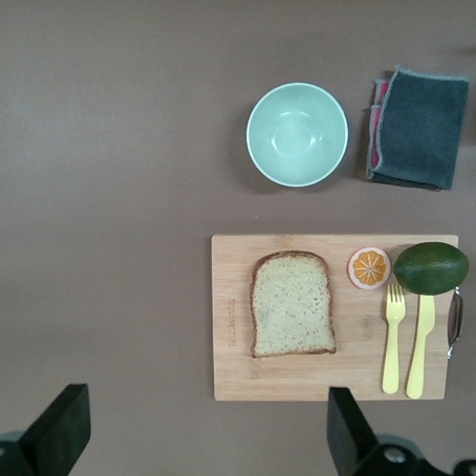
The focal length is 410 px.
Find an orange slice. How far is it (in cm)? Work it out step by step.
Position in the image: (368, 268)
Opposite edges: (369, 247), (369, 288)
Size in the image = 288 - 247 = 41 px
Physical size ~ 5.6 cm
Distance from the camera = focal length * physical size / size in the image = 410 * 5.6 / 41 = 56.0 cm
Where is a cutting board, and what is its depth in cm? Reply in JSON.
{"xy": [242, 377], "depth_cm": 57.7}
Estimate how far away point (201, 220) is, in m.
0.554
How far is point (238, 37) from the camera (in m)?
0.517
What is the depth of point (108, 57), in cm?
52.4
